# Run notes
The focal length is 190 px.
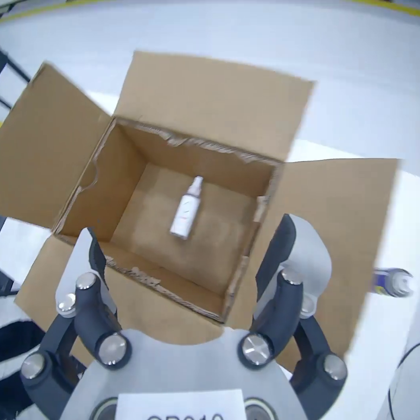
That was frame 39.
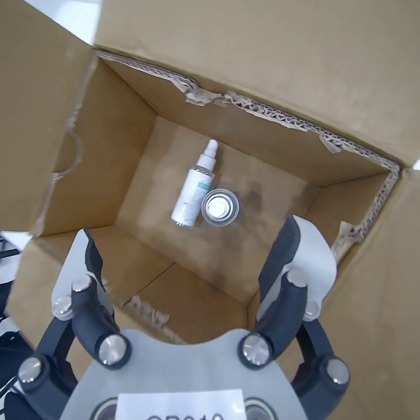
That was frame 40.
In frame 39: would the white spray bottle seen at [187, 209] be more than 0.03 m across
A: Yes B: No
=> A
